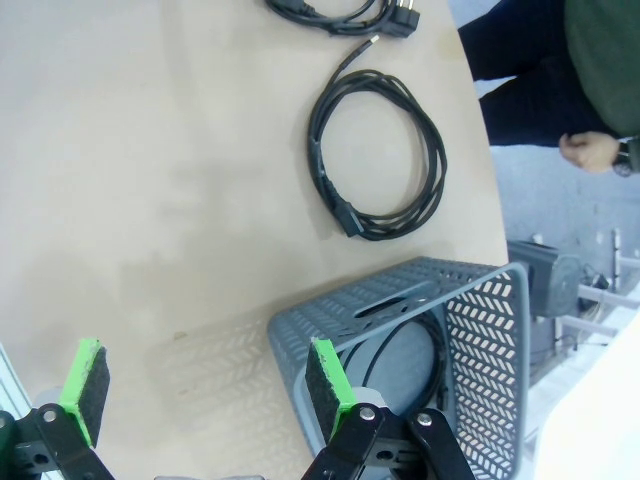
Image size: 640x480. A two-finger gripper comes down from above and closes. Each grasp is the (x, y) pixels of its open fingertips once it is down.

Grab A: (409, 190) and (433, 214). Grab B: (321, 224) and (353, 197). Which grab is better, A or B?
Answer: B

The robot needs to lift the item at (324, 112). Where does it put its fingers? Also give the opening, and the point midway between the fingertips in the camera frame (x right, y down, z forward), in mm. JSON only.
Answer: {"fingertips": [[301, 184], [334, 169]], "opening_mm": 36, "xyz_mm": [-1, -66, 336]}

